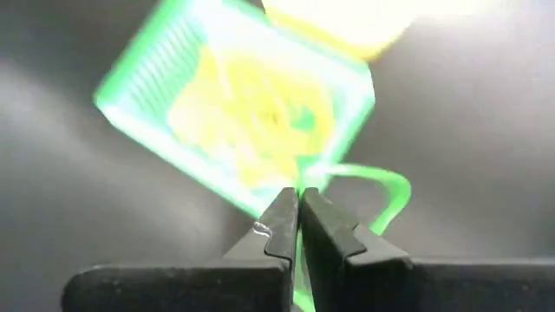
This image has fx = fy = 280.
**Is distance camera to the spot at column 362, row 230 smaller than 0.057 m? Write 1 for yes and 0 for no.**
0

**What's the camera's distance to the spot at column 343, row 256? In metres, please. A rough figure will do.**
0.06 m

**From the camera's point of view, is the spot at column 170, row 52 more than 0.11 m away? Write 1 for yes and 0 for no.**
1

**Check whether the distance from the camera to the spot at column 401, row 217 is below 0.4 m. Write 1 for yes and 0 for no.**
1

**What is the depth value of the spot at column 173, row 199? In metres, please. A rough figure will do.**
0.23 m

